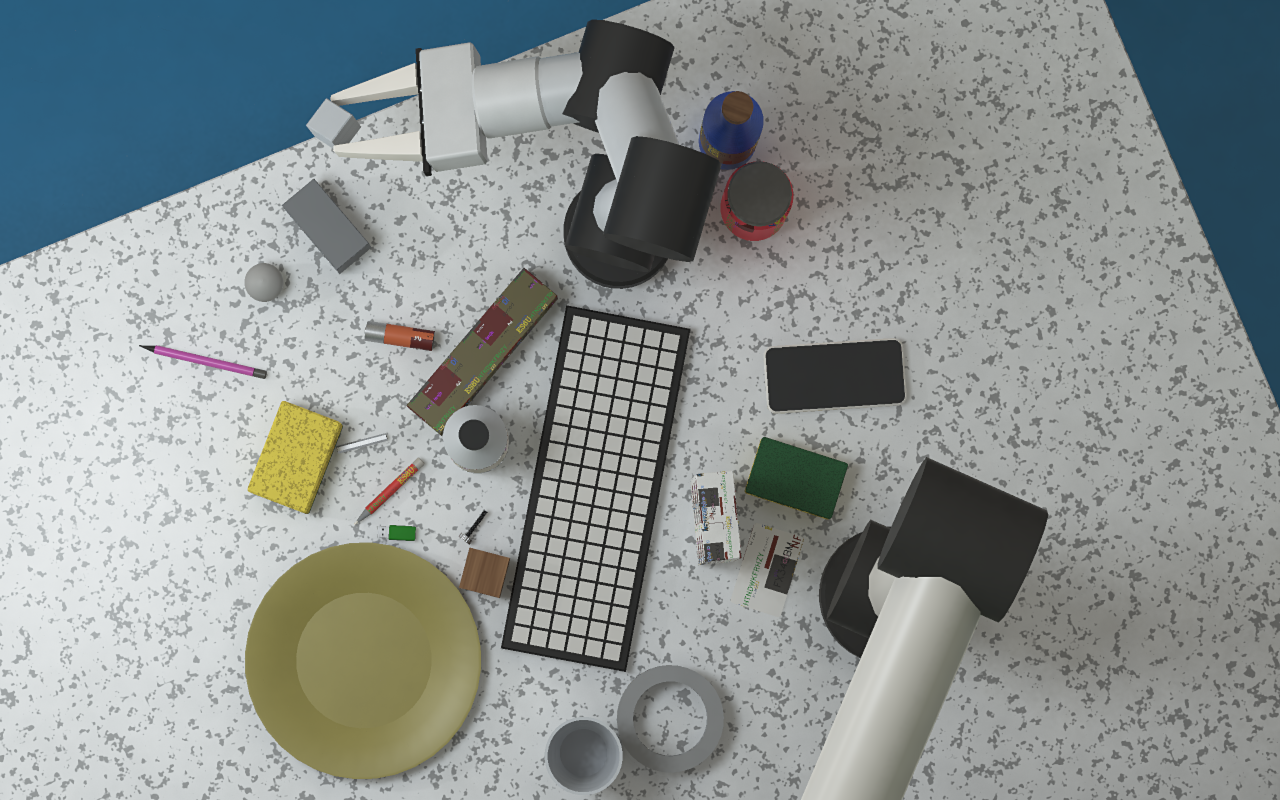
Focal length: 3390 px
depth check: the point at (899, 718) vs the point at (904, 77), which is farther The point at (904, 77).
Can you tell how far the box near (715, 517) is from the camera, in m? 3.31 m.
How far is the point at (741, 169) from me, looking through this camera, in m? 3.38 m.
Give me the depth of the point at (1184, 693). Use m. 3.48 m.
